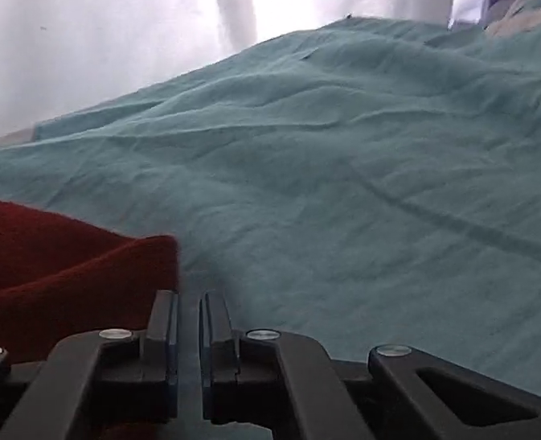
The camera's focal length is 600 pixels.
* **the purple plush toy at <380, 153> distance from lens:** Purple plush toy not visible.
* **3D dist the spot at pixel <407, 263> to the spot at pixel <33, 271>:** 5.1in.
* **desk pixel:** Not in this picture.
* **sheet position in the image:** <457, 198>
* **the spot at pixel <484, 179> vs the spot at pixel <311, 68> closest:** The spot at pixel <484, 179>.
